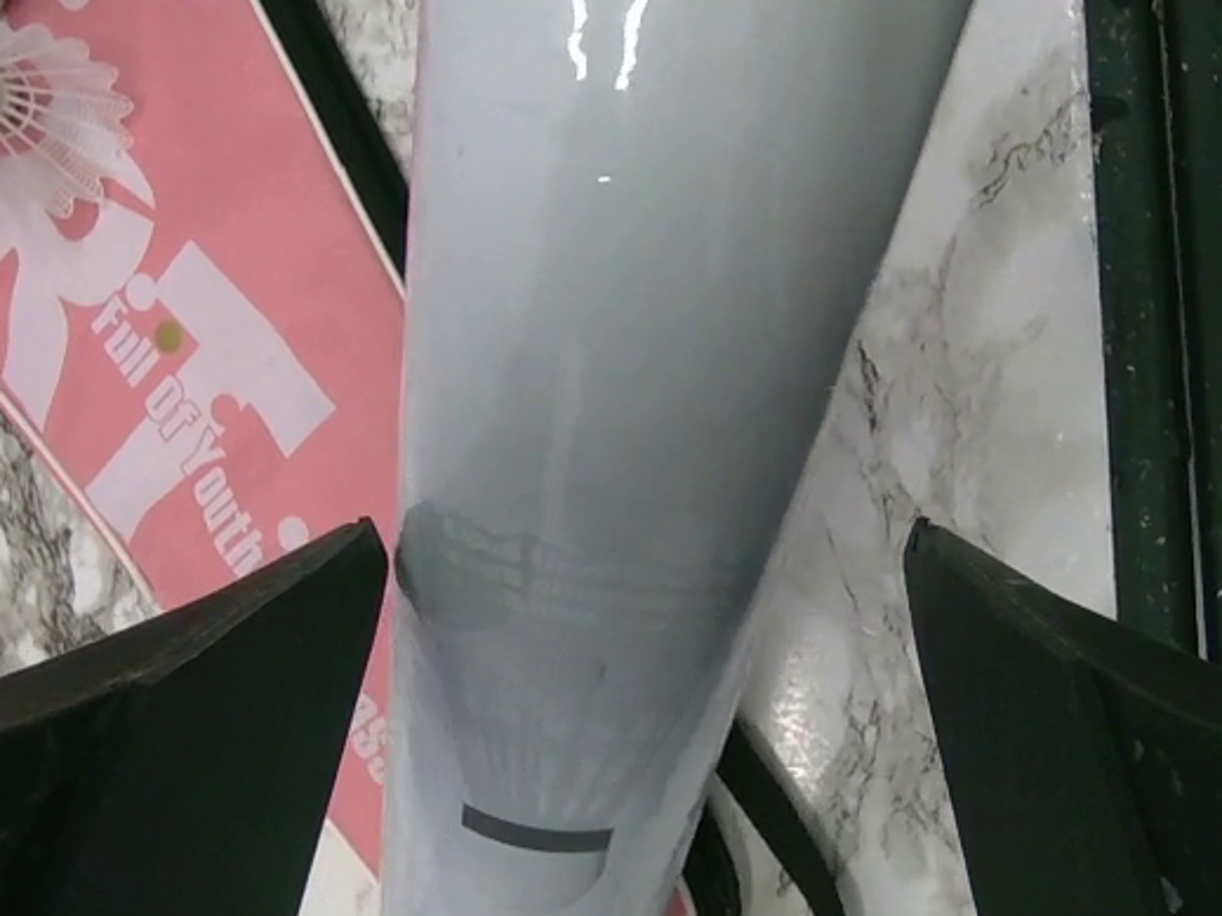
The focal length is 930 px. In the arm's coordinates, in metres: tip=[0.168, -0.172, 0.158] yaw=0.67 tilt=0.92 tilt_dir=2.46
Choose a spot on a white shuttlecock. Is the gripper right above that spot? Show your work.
White shuttlecock: at (24, 111)
Where the gripper would land: (642, 551)
Error right in the image ≈ -0.278 m
Error up in the image ≈ 0.140 m
Image right, in the arm's axes = (cos(yaw), sin(yaw)) = (cos(0.67), sin(0.67)) = (0.784, 0.621)
Image up, in the arm's axes = (-sin(yaw), cos(yaw)) = (-0.621, 0.784)
Move = error right * image right + error up * image up = -0.278 * (0.784, 0.621) + 0.140 * (-0.621, 0.784) = (-0.305, -0.063) m
Target = tip + move = (0.168, -0.172) + (-0.305, -0.063) = (-0.137, -0.235) m
Distance to move = sqrt((-0.305)^2 + (-0.063)^2) = 0.311 m
Lined up (within 0.02 m)? 0.311 >= 0.02, so no
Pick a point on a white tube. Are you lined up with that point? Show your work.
White tube: at (683, 60)
Where the gripper would land: (642, 551)
Error right in the image ≈ 0.022 m
Error up in the image ≈ 0.055 m
Image right, in the arm's axes = (cos(yaw), sin(yaw)) = (cos(0.67), sin(0.67)) = (0.784, 0.621)
Image up, in the arm's axes = (-sin(yaw), cos(yaw)) = (-0.621, 0.784)
Move = error right * image right + error up * image up = 0.022 * (0.784, 0.621) + 0.055 * (-0.621, 0.784) = (-0.017, 0.057) m
Target = tip + move = (0.168, -0.172) + (-0.017, 0.057) = (0.151, -0.115) m
Distance to move = sqrt((-0.017)^2 + 0.057^2) = 0.059 m
Lined up (within 0.02 m)? 0.059 >= 0.02, so no
